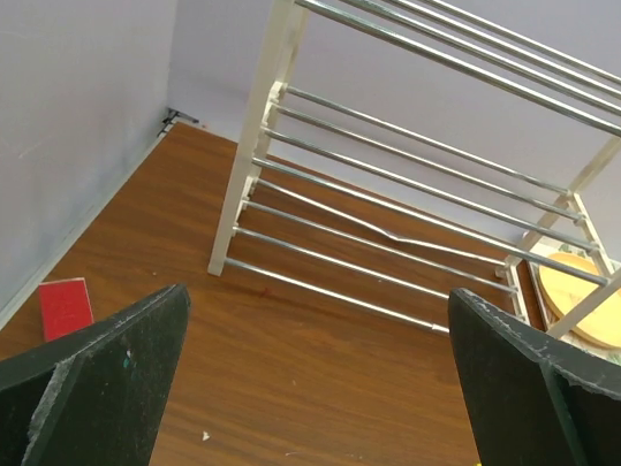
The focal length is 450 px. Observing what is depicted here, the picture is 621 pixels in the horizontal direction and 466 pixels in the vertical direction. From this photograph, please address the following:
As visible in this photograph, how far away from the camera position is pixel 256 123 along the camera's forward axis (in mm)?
431

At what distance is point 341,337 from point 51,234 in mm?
375

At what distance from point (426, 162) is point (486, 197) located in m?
0.177

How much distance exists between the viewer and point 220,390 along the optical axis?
1.571 ft

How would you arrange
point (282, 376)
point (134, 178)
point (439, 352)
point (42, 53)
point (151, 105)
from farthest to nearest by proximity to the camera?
point (151, 105), point (134, 178), point (439, 352), point (282, 376), point (42, 53)

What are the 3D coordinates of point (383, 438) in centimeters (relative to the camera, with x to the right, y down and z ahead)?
(8.0, 22.7, 49.2)

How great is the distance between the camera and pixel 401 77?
70.0cm

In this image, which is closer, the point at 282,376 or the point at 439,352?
the point at 282,376

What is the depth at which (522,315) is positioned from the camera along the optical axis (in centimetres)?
64.7

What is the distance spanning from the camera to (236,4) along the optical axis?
674mm

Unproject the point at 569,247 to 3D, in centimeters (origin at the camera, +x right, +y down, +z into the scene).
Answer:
(52.1, 3.1, 86.5)

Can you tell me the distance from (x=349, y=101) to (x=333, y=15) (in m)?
0.391

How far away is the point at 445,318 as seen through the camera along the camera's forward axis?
25.37 inches

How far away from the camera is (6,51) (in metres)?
0.379

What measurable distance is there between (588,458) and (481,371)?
4.7 centimetres

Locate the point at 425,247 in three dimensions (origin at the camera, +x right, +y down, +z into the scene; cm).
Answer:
(19.2, 2.5, 73.8)

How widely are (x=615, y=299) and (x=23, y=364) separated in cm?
91.7

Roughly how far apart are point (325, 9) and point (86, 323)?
1.174 feet

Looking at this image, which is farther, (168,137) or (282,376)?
(168,137)

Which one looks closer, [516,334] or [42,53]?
[516,334]

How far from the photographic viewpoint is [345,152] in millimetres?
811

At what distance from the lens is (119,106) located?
621 mm

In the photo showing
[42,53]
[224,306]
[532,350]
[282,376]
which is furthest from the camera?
[224,306]
